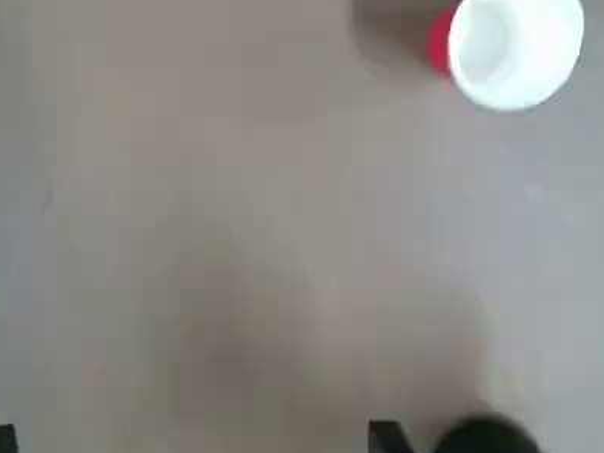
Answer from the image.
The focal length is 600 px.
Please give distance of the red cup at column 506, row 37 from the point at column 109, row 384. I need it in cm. Close to 40.1 cm.
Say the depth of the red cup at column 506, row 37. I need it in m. Depth: 0.423 m.
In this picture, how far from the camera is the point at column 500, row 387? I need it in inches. It's roughly 19.9 in from the lens.
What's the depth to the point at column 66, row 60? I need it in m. 0.411 m from the camera.
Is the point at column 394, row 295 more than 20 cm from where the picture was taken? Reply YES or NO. YES
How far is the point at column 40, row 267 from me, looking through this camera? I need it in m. It's roughly 0.451 m from the lens.
